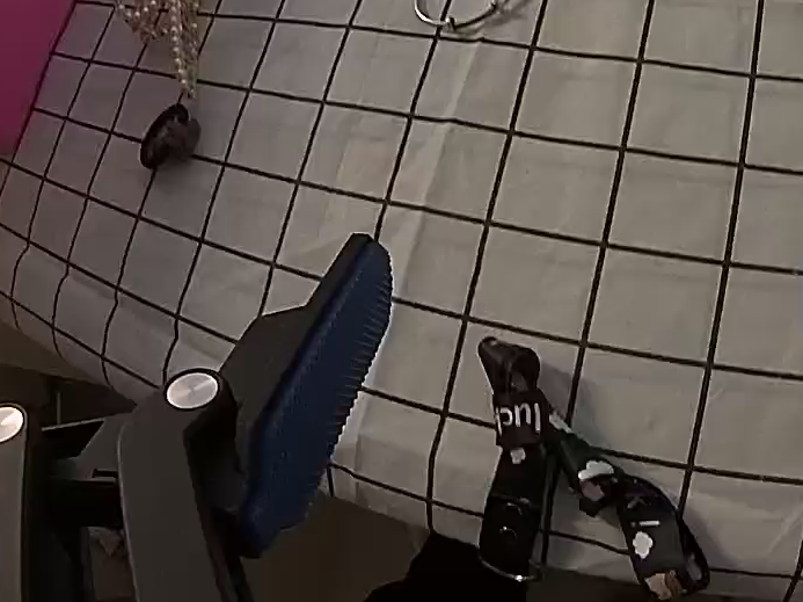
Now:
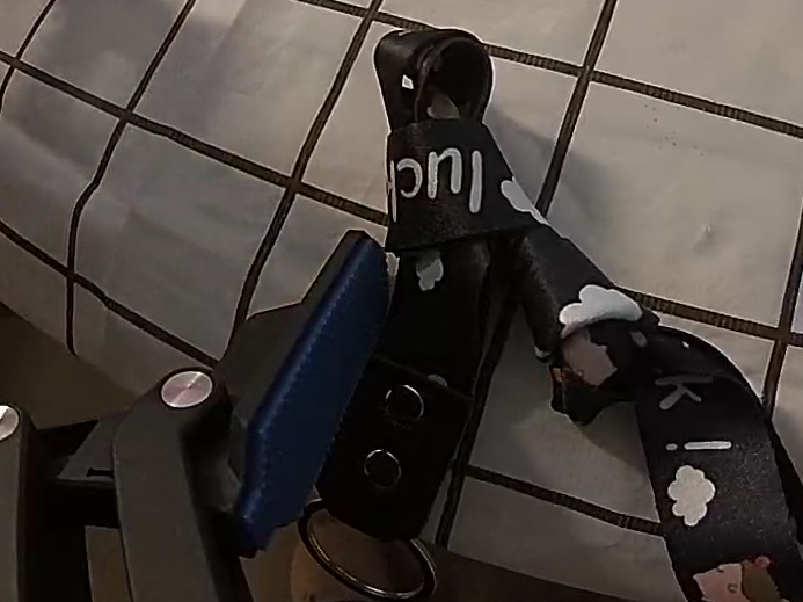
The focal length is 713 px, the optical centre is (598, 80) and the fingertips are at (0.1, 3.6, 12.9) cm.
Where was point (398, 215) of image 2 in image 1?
[501, 432]
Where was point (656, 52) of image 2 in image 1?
[619, 327]
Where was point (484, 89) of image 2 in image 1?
[537, 368]
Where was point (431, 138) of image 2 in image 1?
[514, 399]
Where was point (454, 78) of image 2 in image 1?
[522, 367]
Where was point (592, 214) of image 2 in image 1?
[593, 411]
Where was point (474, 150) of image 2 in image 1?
[535, 402]
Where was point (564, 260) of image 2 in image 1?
[579, 446]
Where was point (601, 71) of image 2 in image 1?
[590, 342]
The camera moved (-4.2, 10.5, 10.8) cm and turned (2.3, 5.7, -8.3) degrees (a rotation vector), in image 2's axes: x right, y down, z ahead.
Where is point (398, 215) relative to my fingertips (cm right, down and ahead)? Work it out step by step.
Match in image 1: (501, 432)
Lens distortion: too large to triangulate
Depth ≈ 11.0 cm
Right of the camera ≈ -3.2 cm
Down from the camera ≈ 2.2 cm
Offset = (right, down, depth) − fingertips = (-3.2, 2.2, 11.0) − (0.1, 3.6, 12.9) = (-3.3, -1.4, -1.9) cm
Between the fingers? no
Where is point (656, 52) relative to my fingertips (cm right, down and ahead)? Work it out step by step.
Match in image 1: (619, 327)
Lens distortion: small
With the camera's turn undone = (619, 327) rotated by (-2.3, -5.7, 8.3) degrees = (509, 356)
Disparity in y = 356 − 52 = 304 px
Pixels from centre = 356 − 80 = 276 px
Depth = (focal length × move down − pixels from centre × move ahead) / disparity = (713 × 10.5 − 276 × 10.8) / 304 = (7486.5 − 2980.8) / 304 = 4505.7 / 304 = 14.8 cm
Right of the camera = (x − centre x) × depth / focal length = (656 − 598) × 14.8 / 713 = 1.2 cm
Down from the camera = (y − centre y) × depth / focal length = (52 − 80) × 14.8 / 713 = -0.6 cm
Offset = (right, down, depth) − fingertips = (1.2, -0.6, 14.8) − (0.1, 3.6, 12.9) = (1.1, -4.2, 1.9) cm
Between the fingers? no
